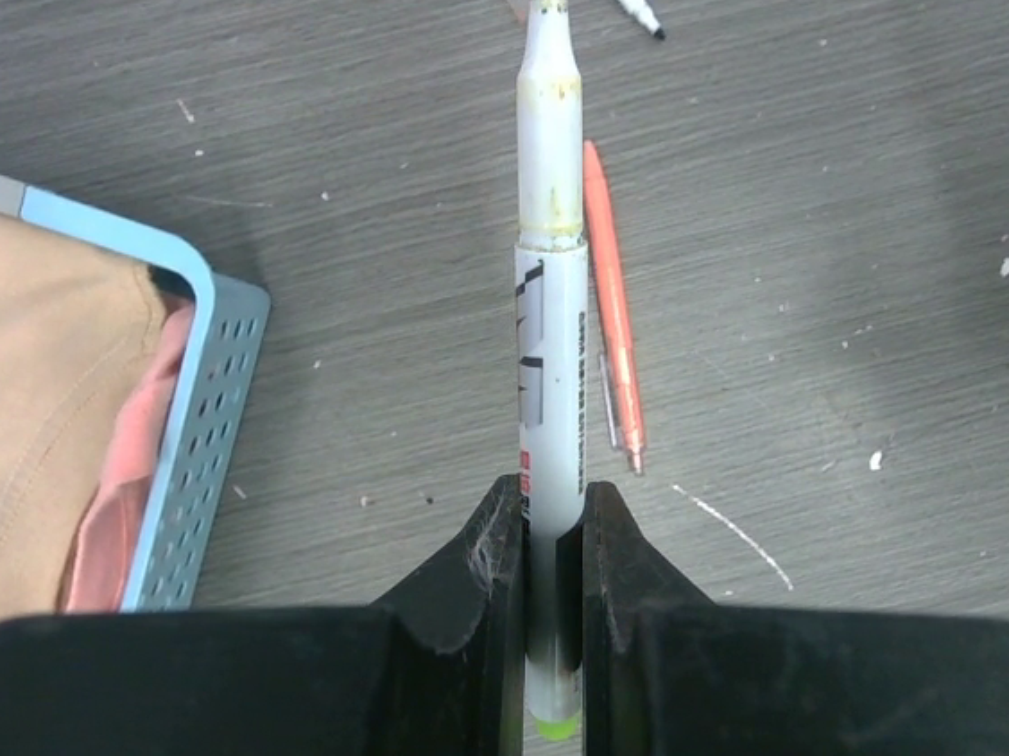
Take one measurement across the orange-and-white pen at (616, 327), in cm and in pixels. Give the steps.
Real span ≈ 14.7 cm
Edge pixels: (587, 140), (639, 473)
Apparent span = √((639 - 587)² + (473 - 140)²) = 337 px
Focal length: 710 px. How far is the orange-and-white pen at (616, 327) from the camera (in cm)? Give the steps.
Depth = focal length × real span / apparent span = 710 × 14.7 / 337 = 31.0 cm
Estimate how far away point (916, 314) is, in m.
0.318
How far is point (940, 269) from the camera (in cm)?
31.5
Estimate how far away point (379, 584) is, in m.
0.327
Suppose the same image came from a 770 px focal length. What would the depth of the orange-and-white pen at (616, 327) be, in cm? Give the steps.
Depth = focal length × real span / apparent span = 770 × 14.7 / 337 = 33.6 cm
